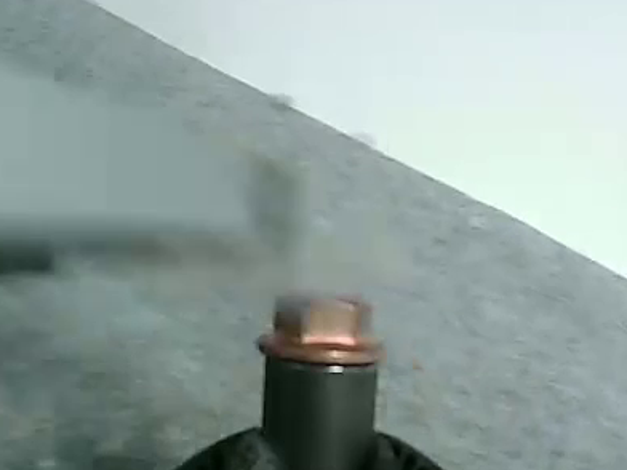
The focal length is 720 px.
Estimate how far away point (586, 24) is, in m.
0.396
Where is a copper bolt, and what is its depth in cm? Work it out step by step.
Position in the image: (322, 326)
Endpoints: (269, 330), (371, 330)
Size in pixels = 371 - 269 = 102 px
Actual size ≈ 1.7 cm
Depth = focal length × actual size / size in pixels = 720 × 1.7 / 102 = 12.0 cm
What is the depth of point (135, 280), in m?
0.304
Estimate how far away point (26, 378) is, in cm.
24.8
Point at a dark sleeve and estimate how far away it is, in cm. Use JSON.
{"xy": [317, 440], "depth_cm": 11.3}
